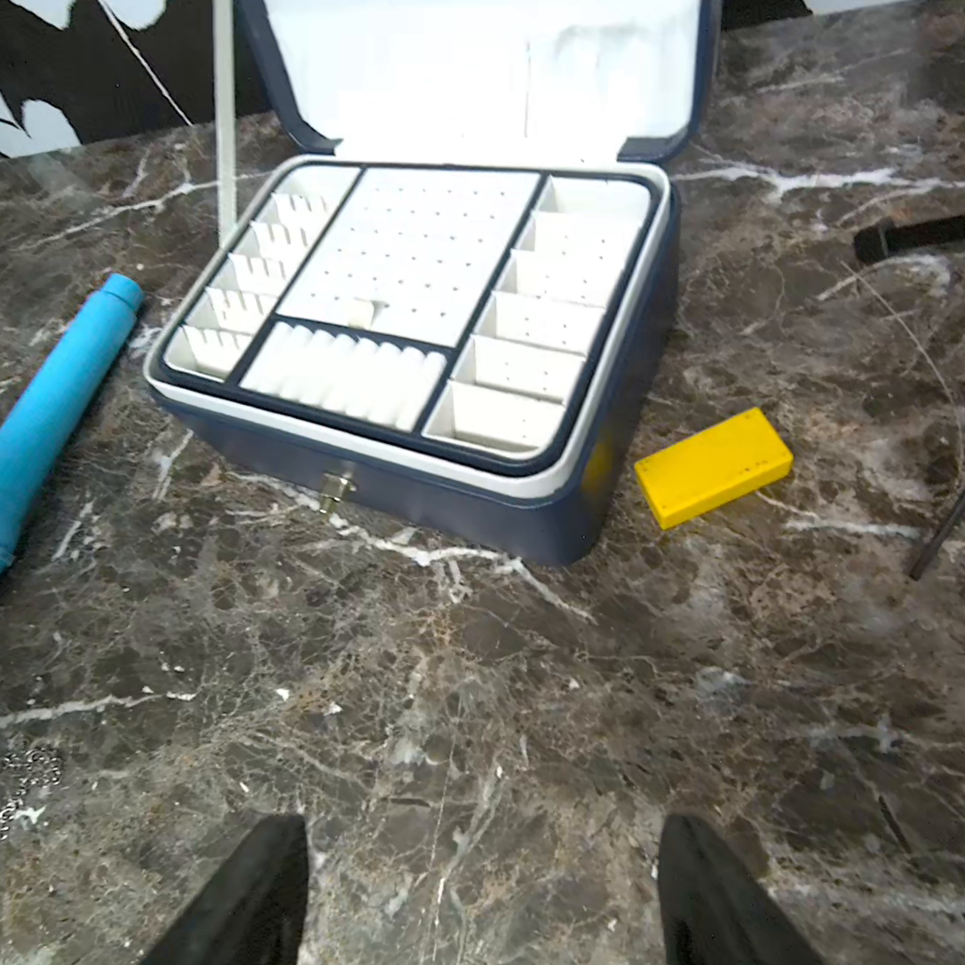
(1) Compared with 10 mm, is the small yellow block at [732, 457] narrower?
A: Yes
B: No
Solution: B
(2) Which way sideways should the small yellow block at [732, 457] move so that it sits halfway across the photo horizontally?
A: right
B: left
Solution: B
